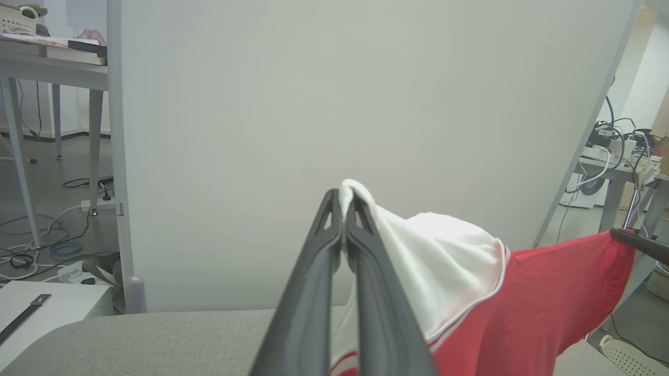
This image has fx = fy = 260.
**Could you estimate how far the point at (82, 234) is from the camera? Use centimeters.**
116.3 centimeters

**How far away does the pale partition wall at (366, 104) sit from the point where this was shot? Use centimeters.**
60.4 centimeters

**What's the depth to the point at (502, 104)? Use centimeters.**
65.3 centimeters

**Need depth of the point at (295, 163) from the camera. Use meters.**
0.625 meters

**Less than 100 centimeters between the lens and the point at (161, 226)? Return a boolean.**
True

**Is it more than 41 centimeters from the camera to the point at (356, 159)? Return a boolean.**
True

